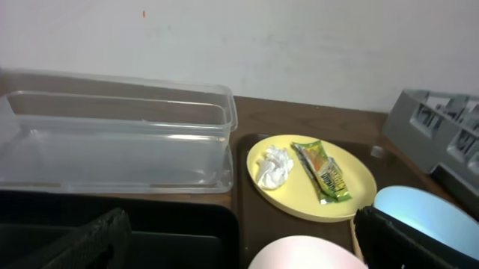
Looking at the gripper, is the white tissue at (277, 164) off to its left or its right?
right
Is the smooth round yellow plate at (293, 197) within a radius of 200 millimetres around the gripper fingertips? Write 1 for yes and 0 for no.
0
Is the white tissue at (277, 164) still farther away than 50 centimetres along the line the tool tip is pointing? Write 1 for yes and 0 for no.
0
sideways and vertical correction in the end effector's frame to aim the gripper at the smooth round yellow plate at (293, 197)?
right by 70 millimetres; down by 146 millimetres
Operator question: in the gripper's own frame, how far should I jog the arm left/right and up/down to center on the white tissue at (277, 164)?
right by 52 millimetres; down by 120 millimetres
